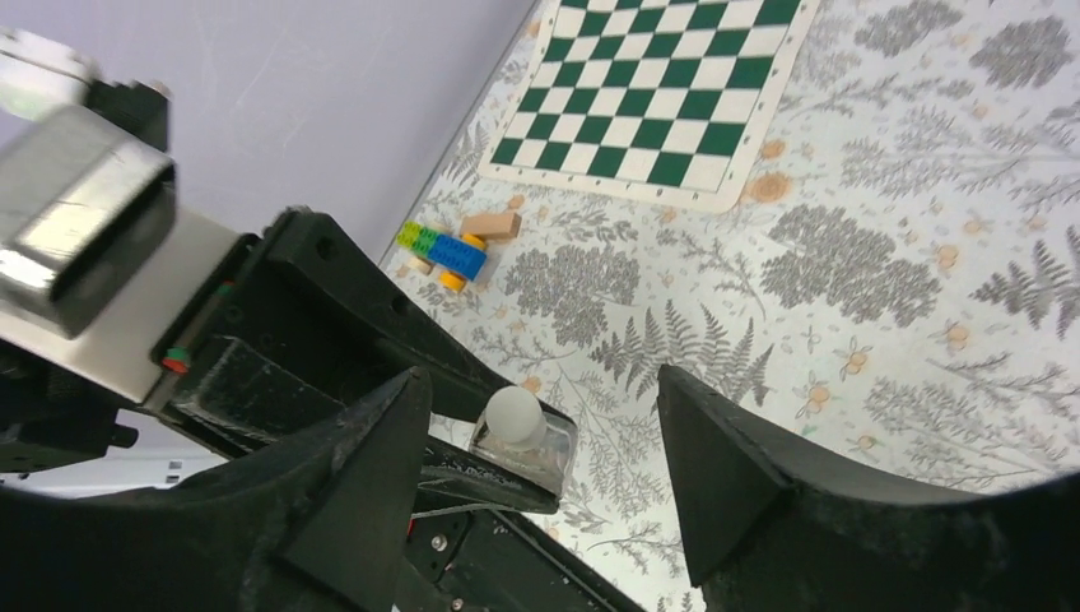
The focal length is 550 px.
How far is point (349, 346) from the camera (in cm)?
19.7
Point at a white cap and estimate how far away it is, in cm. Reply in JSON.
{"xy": [515, 420], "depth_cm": 17.5}
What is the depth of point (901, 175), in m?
0.42
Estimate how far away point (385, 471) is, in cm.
10.7
